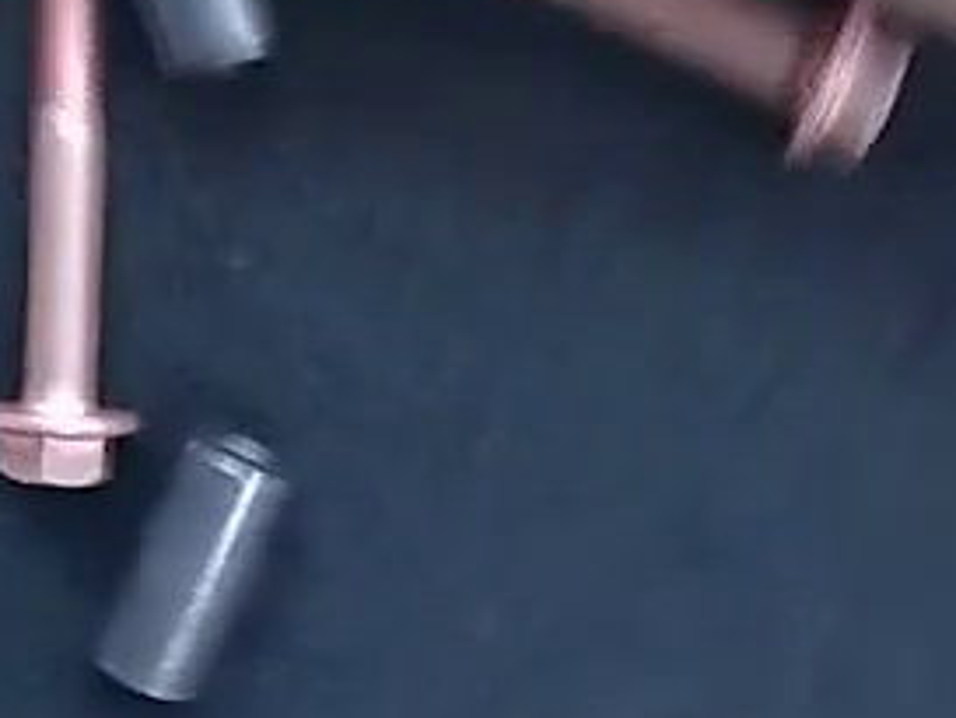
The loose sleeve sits 218 mm from the camera.
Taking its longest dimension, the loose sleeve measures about 39 mm.
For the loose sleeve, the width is 17 mm.
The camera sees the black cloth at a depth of 222 mm.
